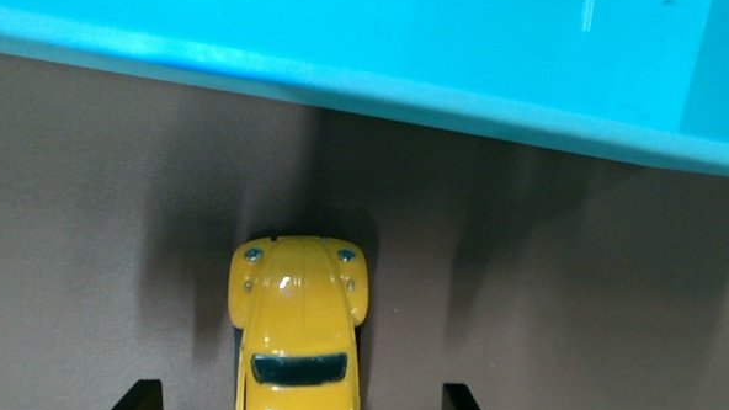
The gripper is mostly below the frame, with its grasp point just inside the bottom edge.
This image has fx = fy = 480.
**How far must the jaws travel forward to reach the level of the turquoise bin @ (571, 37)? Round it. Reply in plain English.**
The axial distance from the jaws to the turquoise bin @ (571, 37) is 3cm.

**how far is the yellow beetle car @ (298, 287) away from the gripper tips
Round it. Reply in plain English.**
The gap from the gripper tips to the yellow beetle car @ (298, 287) is around 4cm.

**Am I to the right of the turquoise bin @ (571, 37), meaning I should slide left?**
No

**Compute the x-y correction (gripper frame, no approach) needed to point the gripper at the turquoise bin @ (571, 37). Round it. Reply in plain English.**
To line the gripper up with the turquoise bin @ (571, 37) in its own frame, it should move 10cm right and 13cm up.

